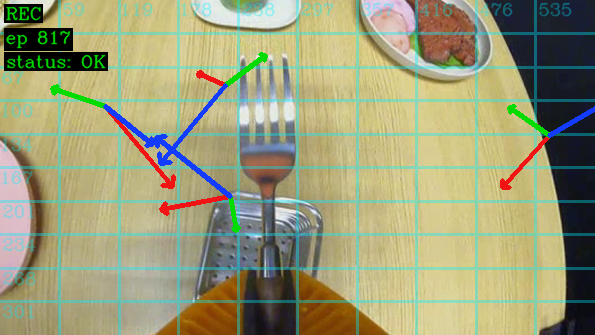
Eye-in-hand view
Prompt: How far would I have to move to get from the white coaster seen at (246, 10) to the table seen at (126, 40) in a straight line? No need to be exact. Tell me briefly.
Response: roughly 16 cm

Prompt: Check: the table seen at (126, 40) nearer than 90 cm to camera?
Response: yep

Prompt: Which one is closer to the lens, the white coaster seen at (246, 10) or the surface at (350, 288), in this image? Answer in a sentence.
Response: It looks like the surface at (350, 288) is nearer.

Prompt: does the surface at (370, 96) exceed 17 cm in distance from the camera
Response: yep

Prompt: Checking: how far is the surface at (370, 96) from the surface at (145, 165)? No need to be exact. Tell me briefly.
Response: Somewhere around 26 cm.

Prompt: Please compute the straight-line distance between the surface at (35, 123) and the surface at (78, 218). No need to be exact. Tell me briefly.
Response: About 14 cm.

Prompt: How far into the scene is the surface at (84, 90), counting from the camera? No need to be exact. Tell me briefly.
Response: Looks like 36 cm.

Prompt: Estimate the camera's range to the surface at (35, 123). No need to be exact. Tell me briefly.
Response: About 33 cm from the camera.

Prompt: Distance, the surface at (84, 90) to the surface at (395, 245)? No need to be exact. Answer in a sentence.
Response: I get 39 cm.

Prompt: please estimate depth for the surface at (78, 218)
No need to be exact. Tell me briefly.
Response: 31 cm, roughly.

